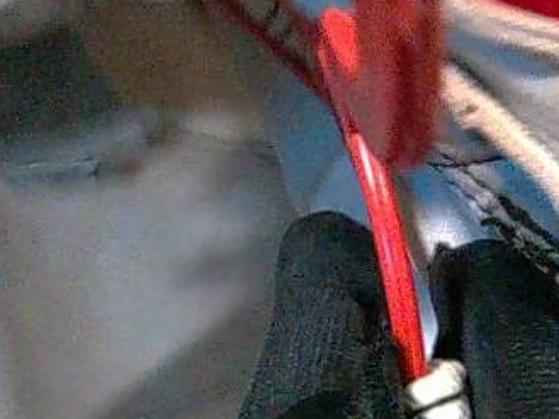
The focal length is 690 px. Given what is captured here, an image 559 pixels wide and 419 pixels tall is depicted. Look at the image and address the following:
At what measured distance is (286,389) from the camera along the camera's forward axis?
2.50 inches

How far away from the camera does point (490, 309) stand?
7.1 centimetres

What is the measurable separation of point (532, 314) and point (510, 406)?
0.012m

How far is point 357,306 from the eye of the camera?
0.239 ft

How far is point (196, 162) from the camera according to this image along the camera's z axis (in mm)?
153

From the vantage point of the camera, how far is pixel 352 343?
0.222 ft

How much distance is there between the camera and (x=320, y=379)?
0.064 m

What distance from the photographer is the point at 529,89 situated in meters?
0.082

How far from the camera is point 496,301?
0.071 m

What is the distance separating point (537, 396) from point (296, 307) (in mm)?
25

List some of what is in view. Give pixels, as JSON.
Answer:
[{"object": "red hanger", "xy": [384, 163]}]

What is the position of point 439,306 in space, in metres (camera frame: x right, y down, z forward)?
(0.019, 0.012, 0.081)

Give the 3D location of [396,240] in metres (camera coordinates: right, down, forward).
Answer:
(0.013, 0.003, 0.077)
